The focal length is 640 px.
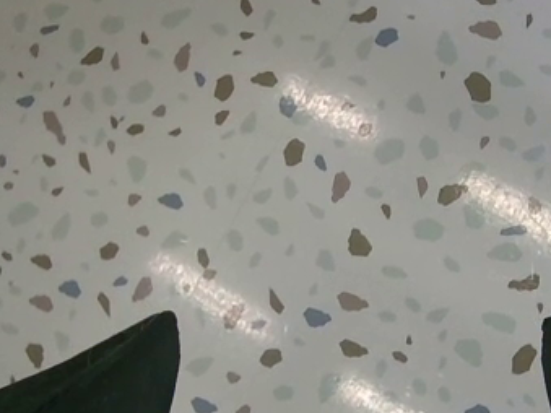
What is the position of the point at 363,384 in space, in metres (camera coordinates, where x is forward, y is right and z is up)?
(0.409, 0.057, -0.117)

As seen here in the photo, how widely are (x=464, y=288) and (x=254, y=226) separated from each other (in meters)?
0.149

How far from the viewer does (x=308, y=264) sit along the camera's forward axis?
43.2 cm

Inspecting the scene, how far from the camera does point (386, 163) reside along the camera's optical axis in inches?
16.57

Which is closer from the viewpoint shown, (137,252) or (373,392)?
(373,392)

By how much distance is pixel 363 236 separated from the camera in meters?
0.421

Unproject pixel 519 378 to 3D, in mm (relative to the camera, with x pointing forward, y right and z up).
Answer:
(376, 151, -106)

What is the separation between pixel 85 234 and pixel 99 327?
6.9 centimetres

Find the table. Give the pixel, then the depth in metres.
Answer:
(360, 355), 0.412 metres

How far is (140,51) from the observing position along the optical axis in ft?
1.623

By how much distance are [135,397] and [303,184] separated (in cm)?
32.2

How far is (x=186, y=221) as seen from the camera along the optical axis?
46.7 centimetres

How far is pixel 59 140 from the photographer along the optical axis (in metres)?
0.511

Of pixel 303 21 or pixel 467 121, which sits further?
pixel 303 21

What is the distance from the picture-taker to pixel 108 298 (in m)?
0.482

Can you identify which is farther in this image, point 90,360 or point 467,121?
point 467,121

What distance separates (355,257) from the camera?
1.381ft

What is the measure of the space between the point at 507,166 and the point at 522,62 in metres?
0.067
